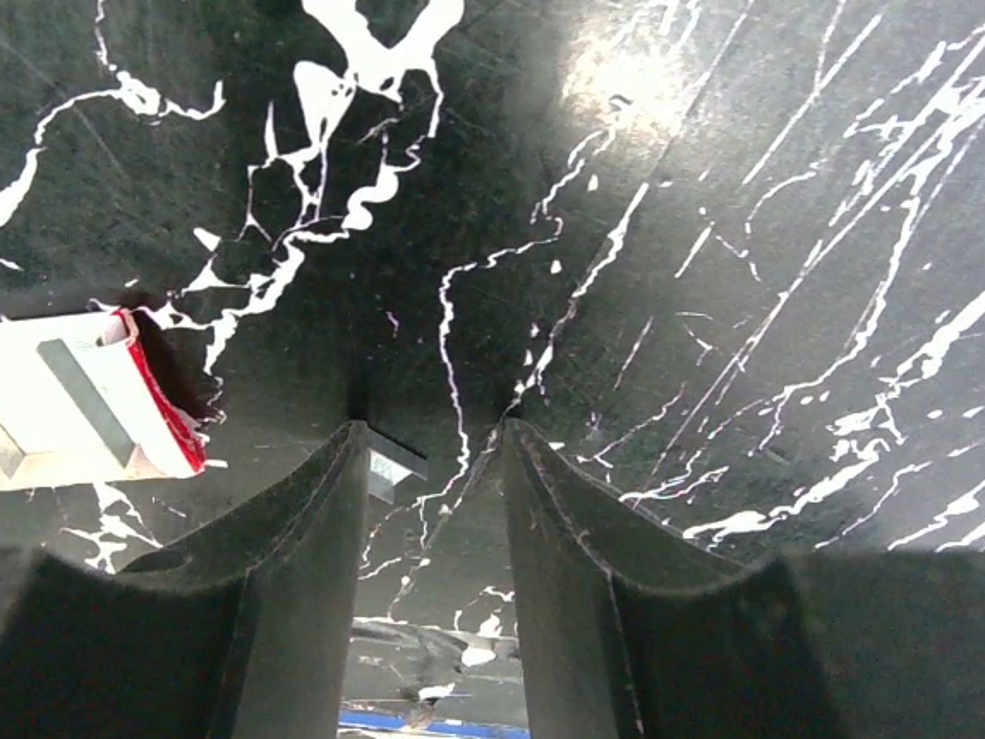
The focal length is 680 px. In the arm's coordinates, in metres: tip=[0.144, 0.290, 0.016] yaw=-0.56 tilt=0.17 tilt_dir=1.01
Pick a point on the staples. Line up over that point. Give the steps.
Staples: pixel (392, 467)
Going straight down, the gripper lands at: (435, 430)
Error right in the picture ≈ -0.010 m
Error up in the picture ≈ -0.012 m
Picture right, in the arm's axes = (cos(yaw), sin(yaw)) = (cos(-0.56), sin(-0.56)) = (0.847, -0.531)
Picture up, in the arm's axes = (-sin(yaw), cos(yaw)) = (0.531, 0.847)
Move = error right · picture right + error up · picture up = -0.010 · (0.847, -0.531) + (-0.012) · (0.531, 0.847) = (-0.015, -0.005) m
Goal = tip + move = (0.144, 0.290) + (-0.015, -0.005) = (0.129, 0.285) m
Distance to move = √((-0.015)² + (-0.005)²) = 0.016 m
Lined up before moving (within 0.02 m)? 0.016 < 0.02, so yes
